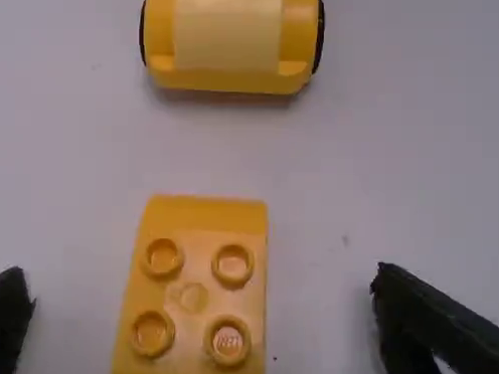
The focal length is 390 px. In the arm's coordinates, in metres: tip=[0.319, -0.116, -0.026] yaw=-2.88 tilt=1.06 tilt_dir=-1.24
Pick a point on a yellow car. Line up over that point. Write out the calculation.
Yellow car: at (231, 21)
Going straight down, the gripper lands at: (202, 287)
Gap right in the image ≈ 0.013 m
Gap up in the image ≈ 0.071 m
Image right, in the arm's axes = (cos(yaw), sin(yaw)) = (cos(-2.88), sin(-2.88)) = (-0.966, -0.259)
Image up, in the arm's axes = (-sin(yaw), cos(yaw)) = (0.259, -0.966)
Move = gap right × image right + gap up × image up = 0.013 × (-0.966, -0.259) + 0.071 × (0.259, -0.966) = (0.006, -0.072) m
Goal = tip + move = (0.319, -0.116) + (0.006, -0.072) = (0.325, -0.188) m
Distance to move = √(0.006² + (-0.072)²) = 0.072 m
Lined up to begin with (within 0.02 m)? 0.072 ≥ 0.02, so no
